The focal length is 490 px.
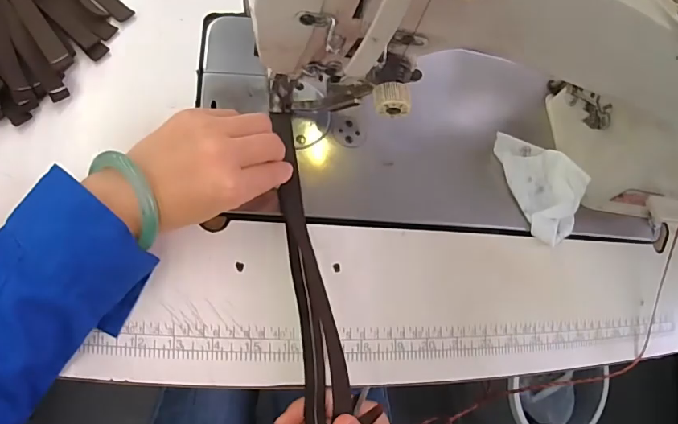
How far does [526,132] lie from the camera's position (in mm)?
446

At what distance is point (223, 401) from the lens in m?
0.49

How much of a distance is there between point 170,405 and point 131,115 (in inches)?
12.46

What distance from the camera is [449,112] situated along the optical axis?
1.367 feet

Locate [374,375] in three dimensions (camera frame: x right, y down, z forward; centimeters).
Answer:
(2.7, 11.2, 32.9)

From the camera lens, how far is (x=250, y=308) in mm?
319

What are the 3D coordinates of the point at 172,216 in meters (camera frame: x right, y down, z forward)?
(-0.097, 0.002, 0.277)

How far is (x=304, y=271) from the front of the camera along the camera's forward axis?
1.077 ft

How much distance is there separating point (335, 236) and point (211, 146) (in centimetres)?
11.9

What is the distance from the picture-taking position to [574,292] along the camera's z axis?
0.40 m

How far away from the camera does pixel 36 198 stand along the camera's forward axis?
0.839 feet

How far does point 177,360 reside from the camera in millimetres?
295

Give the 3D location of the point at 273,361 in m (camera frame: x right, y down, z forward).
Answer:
(-0.042, 0.099, 0.313)

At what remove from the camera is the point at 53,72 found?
12.28 inches

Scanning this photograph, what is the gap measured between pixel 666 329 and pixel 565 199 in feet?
0.62

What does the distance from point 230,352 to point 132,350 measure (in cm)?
6.5
